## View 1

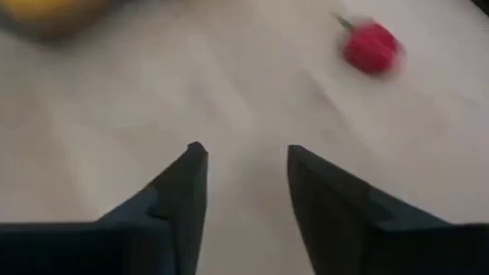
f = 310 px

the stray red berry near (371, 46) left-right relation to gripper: right
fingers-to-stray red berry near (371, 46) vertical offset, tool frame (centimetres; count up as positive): 2.2
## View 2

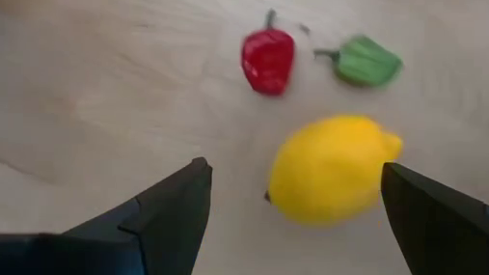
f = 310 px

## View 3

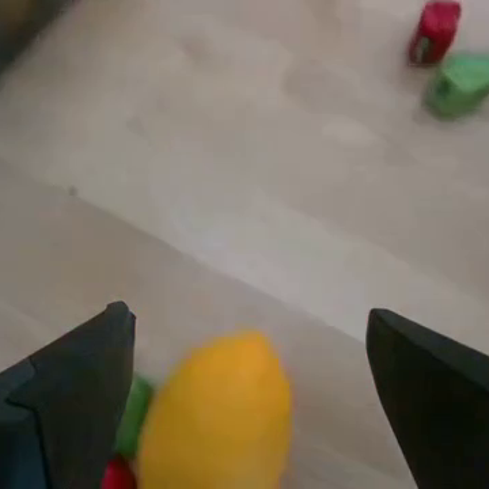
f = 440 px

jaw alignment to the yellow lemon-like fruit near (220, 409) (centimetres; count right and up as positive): (-0.9, -5.4)
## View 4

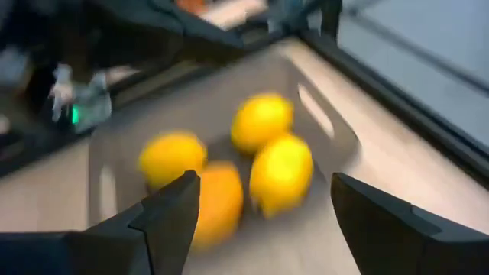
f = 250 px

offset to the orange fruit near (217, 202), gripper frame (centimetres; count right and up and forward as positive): (-3.1, -5.3, 5.9)
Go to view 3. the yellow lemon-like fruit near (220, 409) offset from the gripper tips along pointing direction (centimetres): 3.1
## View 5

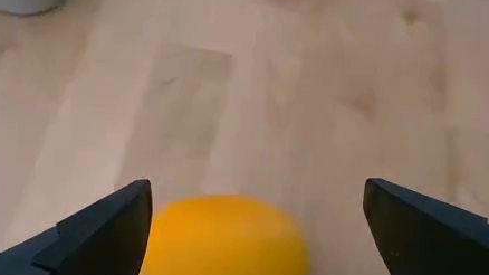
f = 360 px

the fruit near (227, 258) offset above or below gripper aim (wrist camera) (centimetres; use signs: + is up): -3.4
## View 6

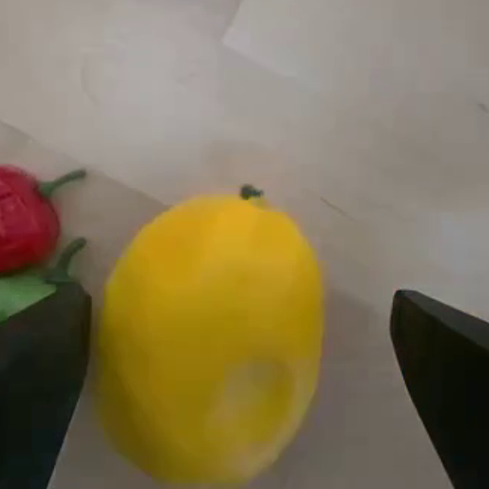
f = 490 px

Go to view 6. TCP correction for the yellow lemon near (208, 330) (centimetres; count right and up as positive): (-1.0, -0.1)
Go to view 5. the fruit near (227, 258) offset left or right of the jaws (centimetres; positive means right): -0.9
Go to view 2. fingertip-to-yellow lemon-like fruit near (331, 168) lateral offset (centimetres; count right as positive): 1.7
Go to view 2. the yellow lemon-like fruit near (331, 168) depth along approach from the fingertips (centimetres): 3.1
